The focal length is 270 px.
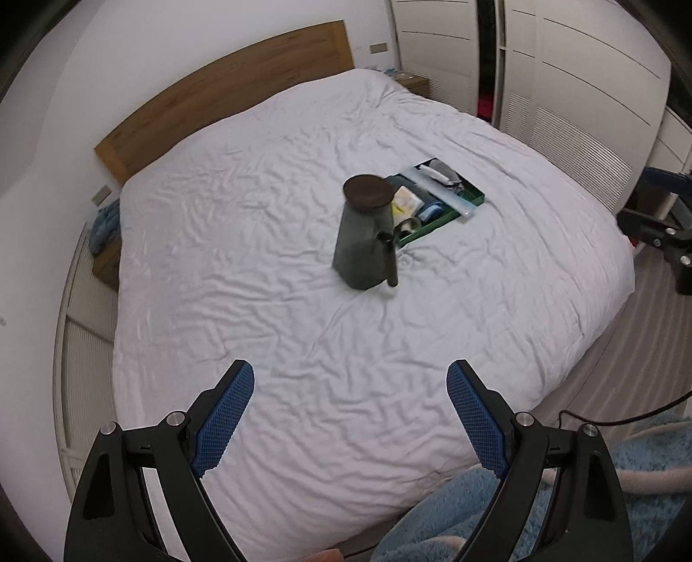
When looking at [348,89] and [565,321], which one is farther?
[348,89]

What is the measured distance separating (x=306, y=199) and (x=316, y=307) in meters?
0.350

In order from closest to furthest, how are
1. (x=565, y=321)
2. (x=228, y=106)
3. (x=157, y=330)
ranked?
(x=565, y=321) < (x=157, y=330) < (x=228, y=106)

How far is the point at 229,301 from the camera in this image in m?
0.600

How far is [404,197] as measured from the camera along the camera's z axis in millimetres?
600

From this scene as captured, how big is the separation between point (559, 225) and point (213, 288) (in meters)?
0.941

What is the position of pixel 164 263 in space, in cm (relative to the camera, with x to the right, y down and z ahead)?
(-60.9, -10.0, 73.6)

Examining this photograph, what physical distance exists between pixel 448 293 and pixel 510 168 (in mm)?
520

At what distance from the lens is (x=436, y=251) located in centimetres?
56.4

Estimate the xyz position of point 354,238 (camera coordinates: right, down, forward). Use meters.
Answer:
(0.014, -0.098, 0.468)

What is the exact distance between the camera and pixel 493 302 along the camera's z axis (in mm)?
483

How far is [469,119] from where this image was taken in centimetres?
83.8

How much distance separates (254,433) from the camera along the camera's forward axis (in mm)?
441

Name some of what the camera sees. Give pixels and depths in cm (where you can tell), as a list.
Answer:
- dark grey jug (361, 237): 45.8 cm
- fluffy blue rug (627, 476)
- white bed (259, 225): 71.3 cm
- green tray (472, 200): 62.0 cm

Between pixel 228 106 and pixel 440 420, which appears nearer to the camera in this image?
pixel 440 420

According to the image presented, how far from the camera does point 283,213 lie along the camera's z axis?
713 millimetres

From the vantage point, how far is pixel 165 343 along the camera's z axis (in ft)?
1.891

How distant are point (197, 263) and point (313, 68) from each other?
1.481 metres
